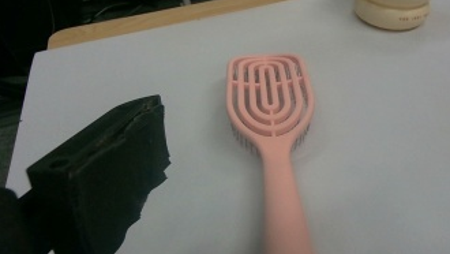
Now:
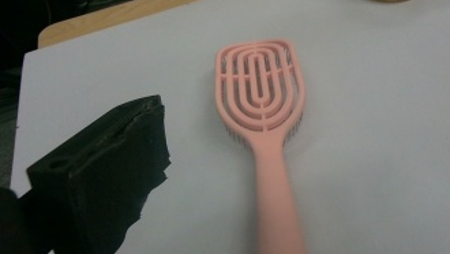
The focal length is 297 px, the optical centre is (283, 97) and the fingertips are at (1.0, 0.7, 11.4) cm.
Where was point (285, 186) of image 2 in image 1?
[292, 189]
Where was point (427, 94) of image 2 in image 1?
[428, 113]
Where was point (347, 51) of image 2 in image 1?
[352, 71]
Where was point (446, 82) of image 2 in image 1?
[446, 103]
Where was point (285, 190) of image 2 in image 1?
[292, 193]
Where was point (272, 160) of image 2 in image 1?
[280, 163]
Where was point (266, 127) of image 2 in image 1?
[275, 133]
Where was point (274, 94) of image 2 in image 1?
[284, 103]
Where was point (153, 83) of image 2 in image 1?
[161, 89]
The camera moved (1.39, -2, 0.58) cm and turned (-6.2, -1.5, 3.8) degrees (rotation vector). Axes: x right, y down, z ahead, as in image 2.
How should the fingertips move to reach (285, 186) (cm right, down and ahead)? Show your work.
In image 1: (292, 189)
Lens distortion: small
With the camera's turn undone = (292, 189) rotated by (6.2, 1.5, -3.8) degrees = (304, 154)
Parallax in y = 154 - 186 = -32 px
Pixels from centre = 154 - 97 = 57 px
Depth = (focal length * move down - pixels from centre * move ahead) / parallax = (297 * (-2) - 57 * 0.58) / (-32) = (-594 - 33.06) / (-32) = -627.06 / (-32) = 19.6 cm
Right of the camera = (x - centre x) * depth / focal length = (285 - 283) * 19.6 / 297 = 0.1 cm
Down from the camera = (y - centre y) * depth / focal length = (186 - 97) * 19.6 / 297 = 5.9 cm
Offset = (right, down, depth) - fingertips = (0.1, 5.9, 19.6) - (1.0, 0.7, 11.4) = (-0.9, 5.2, 8.2) cm
Would the fingertips close on that exact spot? no
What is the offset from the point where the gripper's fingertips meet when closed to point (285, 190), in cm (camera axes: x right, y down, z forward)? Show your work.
In image 1: (292, 193)
Lens distortion: small
With the camera's turn undone = (292, 193) rotated by (6.2, 1.5, -3.8) degrees = (305, 158)
Parallax in y = 158 - 190 = -32 px
Pixels from centre = 158 - 97 = 61 px
Depth = (focal length * move down - pixels from centre * move ahead) / parallax = (297 * (-2) - 61 * 0.58) / (-32) = (-594 - 35.38) / (-32) = -629.38 / (-32) = 19.7 cm
Right of the camera = (x - centre x) * depth / focal length = (285 - 283) * 19.7 / 297 = 0.1 cm
Down from the camera = (y - centre y) * depth / focal length = (190 - 97) * 19.7 / 297 = 6.2 cm
Offset = (right, down, depth) - fingertips = (0.1, 6.2, 19.7) - (1.0, 0.7, 11.4) = (-0.9, 5.5, 8.3) cm
Would the fingertips close on that exact spot? no
